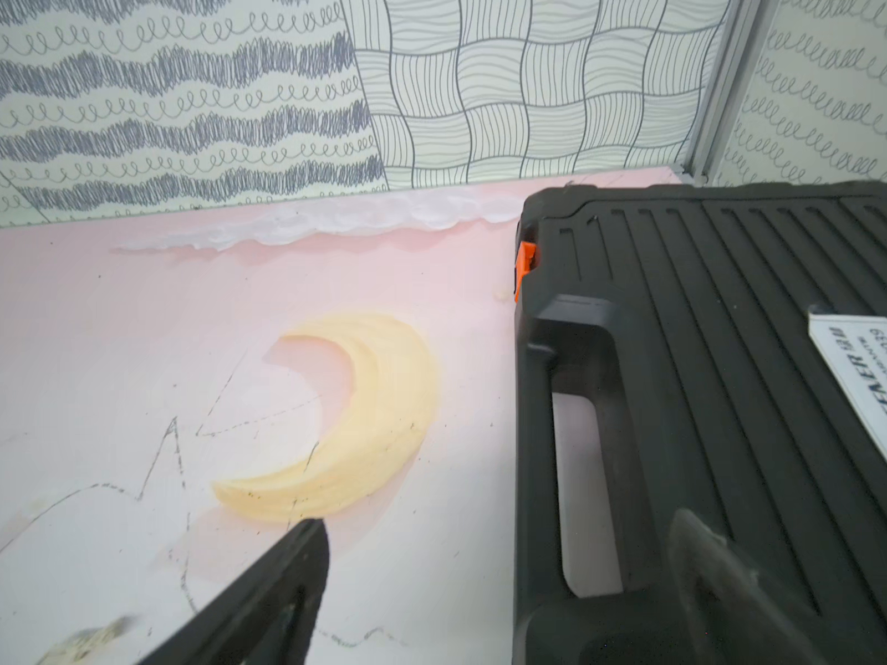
What is the distance that the fingertips are from the moon at x=376, y=435? Tell me briefly. 6.2 inches in a straight line.
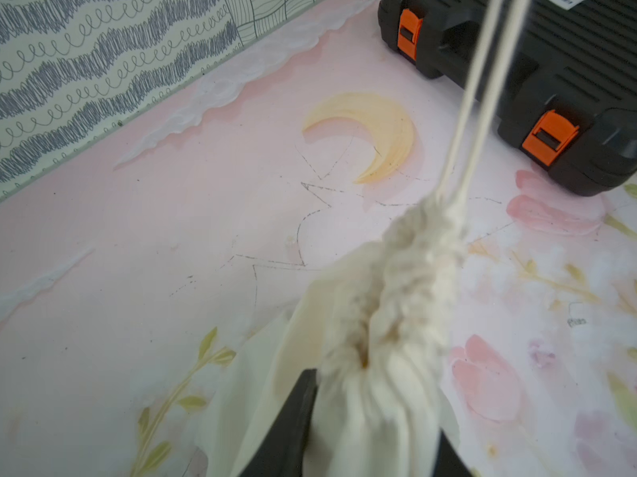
What is the distance that the fingertips are from the black case at x=628, y=65? Tell me briefly. 15.7 inches in a straight line.
